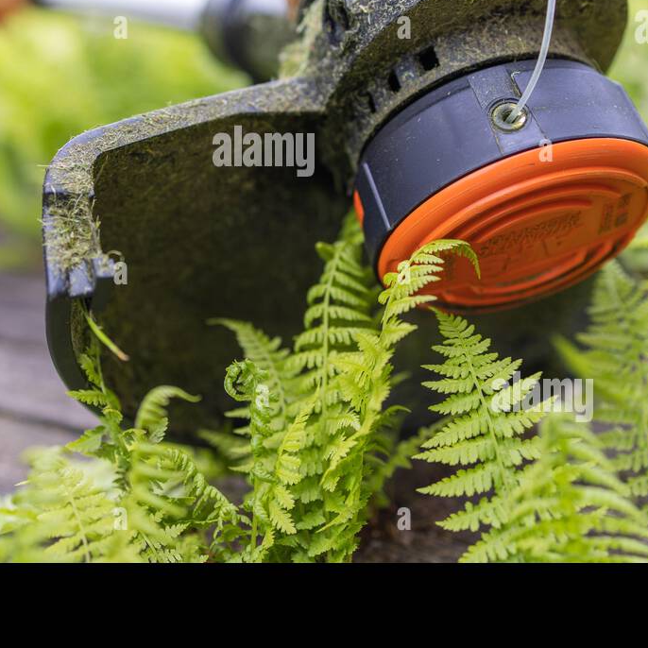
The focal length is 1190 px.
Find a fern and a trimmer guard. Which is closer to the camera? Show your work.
Fern: at (325, 405), depth ~ 31.9 cm
Trimmer guard: at (182, 239), depth ~ 36.4 cm
Compare the depths: 31.9 < 36.4
Answer: fern
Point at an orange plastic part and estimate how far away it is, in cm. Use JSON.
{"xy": [534, 218], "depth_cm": 30.9}
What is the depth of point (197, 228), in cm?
36.5
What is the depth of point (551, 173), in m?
0.300
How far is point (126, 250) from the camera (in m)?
0.356
